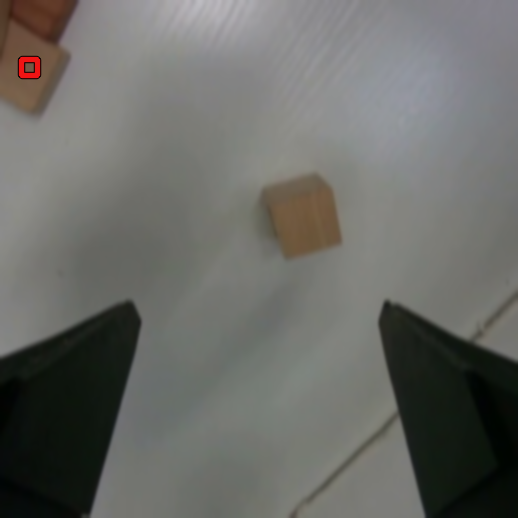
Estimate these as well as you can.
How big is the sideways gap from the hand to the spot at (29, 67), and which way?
left by 9.2 cm
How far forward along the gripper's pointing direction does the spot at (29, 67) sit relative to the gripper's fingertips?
8.6 cm
